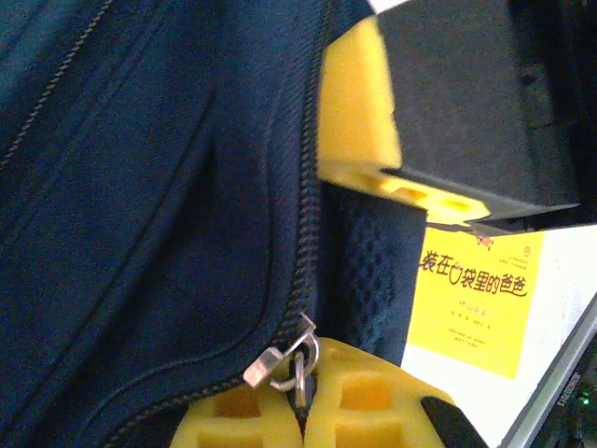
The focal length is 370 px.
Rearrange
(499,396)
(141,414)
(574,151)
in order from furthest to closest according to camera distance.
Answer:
(499,396) > (574,151) > (141,414)

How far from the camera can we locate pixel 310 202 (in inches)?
2.79

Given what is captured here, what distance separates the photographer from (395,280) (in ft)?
0.295

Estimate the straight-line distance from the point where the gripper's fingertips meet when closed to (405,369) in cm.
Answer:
18.5

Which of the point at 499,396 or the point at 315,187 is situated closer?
the point at 315,187

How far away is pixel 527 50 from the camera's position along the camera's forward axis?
0.302ft

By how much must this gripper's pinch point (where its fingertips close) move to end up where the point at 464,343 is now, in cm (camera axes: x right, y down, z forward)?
(11.9, 5.3, 17.3)

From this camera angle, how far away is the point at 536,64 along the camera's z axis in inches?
3.58

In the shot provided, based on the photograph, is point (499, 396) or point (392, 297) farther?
point (499, 396)

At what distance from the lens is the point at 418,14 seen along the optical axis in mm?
81

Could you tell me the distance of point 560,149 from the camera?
0.086 meters

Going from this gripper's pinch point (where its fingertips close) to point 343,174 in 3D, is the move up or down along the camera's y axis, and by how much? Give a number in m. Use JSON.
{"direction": "up", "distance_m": 0.047}

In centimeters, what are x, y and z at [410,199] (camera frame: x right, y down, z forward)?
(2.8, -0.6, 9.0)

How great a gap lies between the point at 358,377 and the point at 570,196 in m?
0.066

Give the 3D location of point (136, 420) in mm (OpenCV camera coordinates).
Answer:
(-28, 34, 62)

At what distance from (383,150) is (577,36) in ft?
0.190

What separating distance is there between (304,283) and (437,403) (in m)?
0.030

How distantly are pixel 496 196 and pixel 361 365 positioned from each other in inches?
1.83

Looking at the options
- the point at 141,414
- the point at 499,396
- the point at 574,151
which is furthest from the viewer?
the point at 499,396

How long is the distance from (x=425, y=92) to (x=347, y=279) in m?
0.046

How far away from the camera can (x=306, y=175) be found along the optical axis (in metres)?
0.072

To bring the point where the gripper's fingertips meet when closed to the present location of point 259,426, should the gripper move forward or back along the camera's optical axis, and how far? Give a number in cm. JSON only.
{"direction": "back", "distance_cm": 3.5}

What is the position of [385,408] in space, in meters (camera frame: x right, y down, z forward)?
(0.016, 0.033, 0.065)

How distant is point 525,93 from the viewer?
8.4cm

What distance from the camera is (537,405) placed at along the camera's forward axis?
0.340 meters

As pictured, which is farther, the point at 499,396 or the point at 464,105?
the point at 499,396
